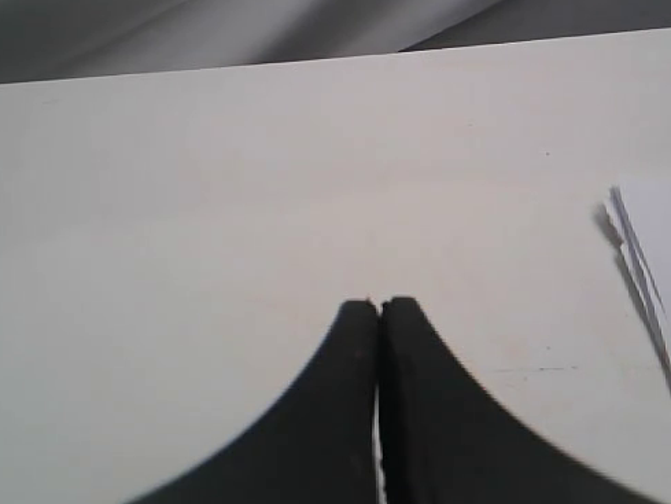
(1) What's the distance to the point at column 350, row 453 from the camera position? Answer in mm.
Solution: 70
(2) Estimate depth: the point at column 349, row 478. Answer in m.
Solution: 0.065
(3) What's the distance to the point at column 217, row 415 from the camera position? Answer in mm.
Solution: 336
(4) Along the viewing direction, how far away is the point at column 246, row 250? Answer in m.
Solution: 0.433
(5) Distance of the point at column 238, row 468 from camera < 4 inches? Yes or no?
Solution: yes
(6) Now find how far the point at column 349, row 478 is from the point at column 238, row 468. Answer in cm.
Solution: 1.1
